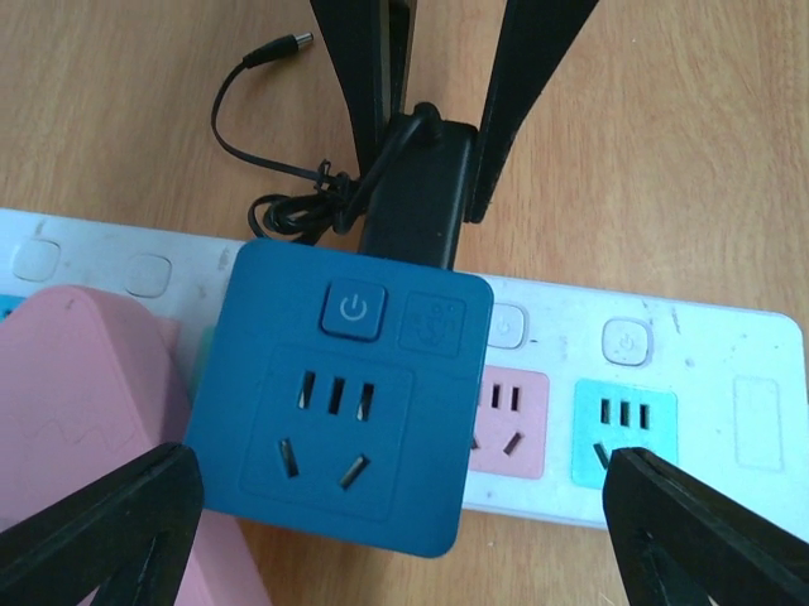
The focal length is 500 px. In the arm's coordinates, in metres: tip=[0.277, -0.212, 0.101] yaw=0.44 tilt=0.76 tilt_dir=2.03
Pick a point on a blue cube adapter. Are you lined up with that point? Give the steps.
Blue cube adapter: at (333, 419)
Spot straight below the gripper: (404, 473)
Offset right in the image: about -0.015 m
Offset up in the image: about 0.010 m
Image right, in the arm's axes = (cos(yaw), sin(yaw)) = (cos(0.44), sin(0.44)) = (0.905, 0.426)
Image up, in the arm's axes = (-sin(yaw), cos(yaw)) = (-0.426, 0.905)
Move = offset right * image right + offset up * image up = -0.015 * (0.905, 0.426) + 0.010 * (-0.426, 0.905) = (-0.018, 0.003) m
Goal = tip + move = (0.277, -0.212) + (-0.018, 0.003) = (0.259, -0.209) m
Length of the move = sqrt((-0.018)^2 + 0.003^2) = 0.018 m
Lined up (within 0.02 m)? 0.018 < 0.02, so yes
